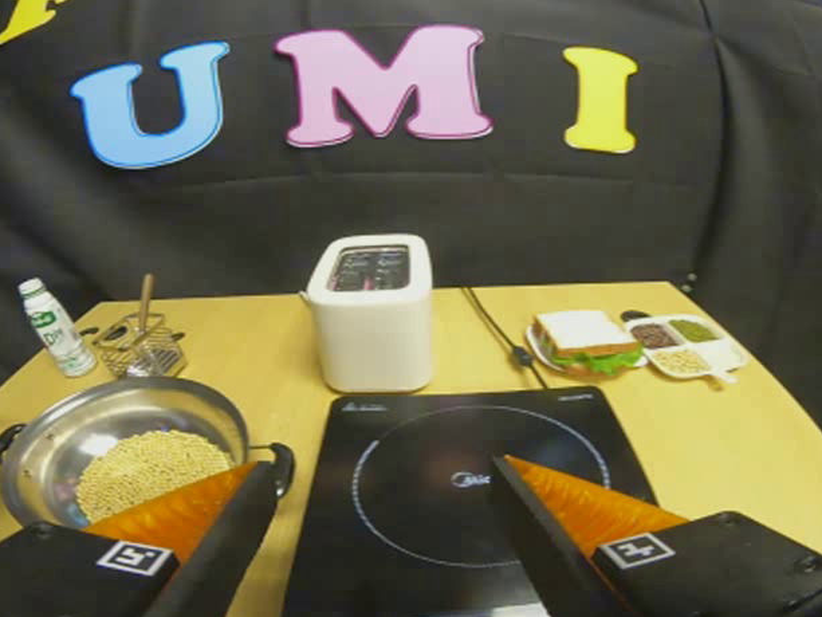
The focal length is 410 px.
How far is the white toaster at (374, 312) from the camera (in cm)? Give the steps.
Real span ≈ 11.7 cm
Endpoints: (312, 314), (432, 312)
Span in pixels = √((432 − 312)² + (314 − 312)²) = 120 px
Distance = focal length × real span ÷ span in pixels = 410 × 11.7 ÷ 120 = 40.0 cm
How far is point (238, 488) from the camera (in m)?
0.119
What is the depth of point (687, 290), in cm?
76.4
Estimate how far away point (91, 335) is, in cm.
64.6
